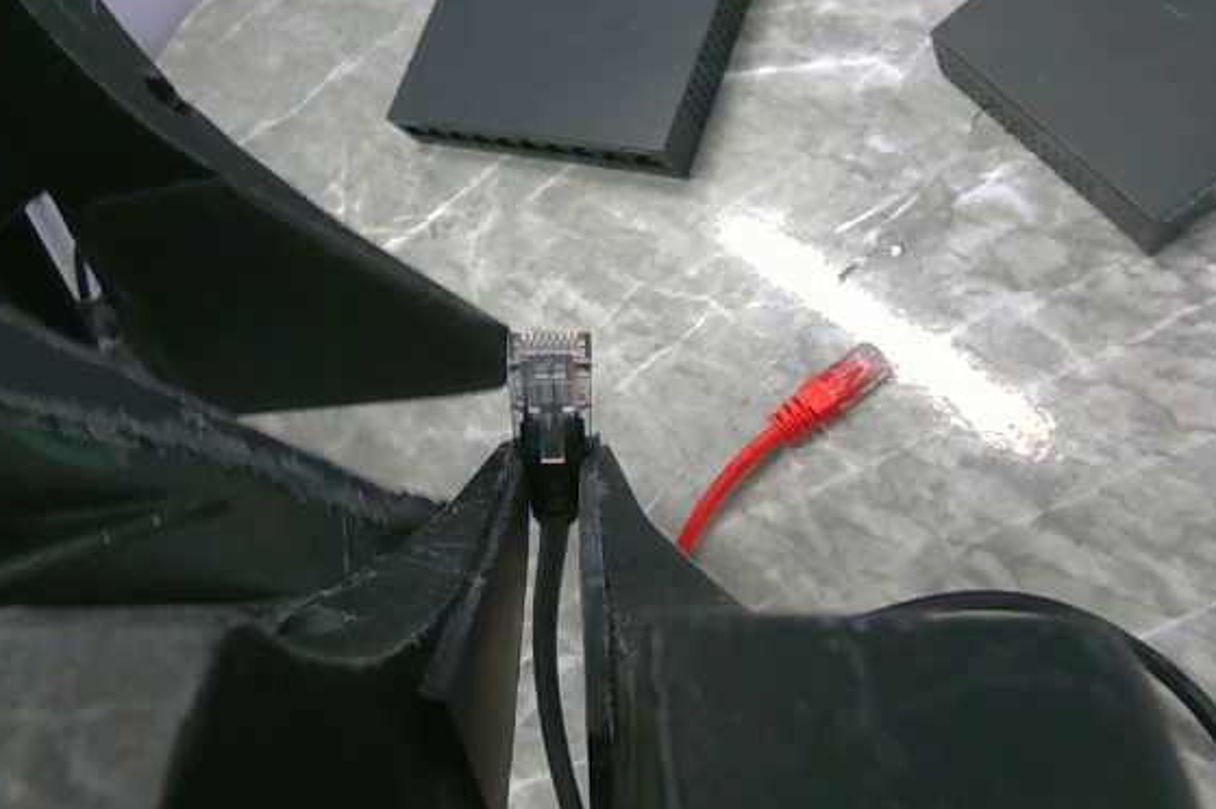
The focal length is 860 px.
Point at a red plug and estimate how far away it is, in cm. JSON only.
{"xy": [860, 370], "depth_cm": 28.8}
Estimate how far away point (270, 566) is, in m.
0.119
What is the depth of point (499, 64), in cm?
38.8
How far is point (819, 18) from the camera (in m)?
0.341
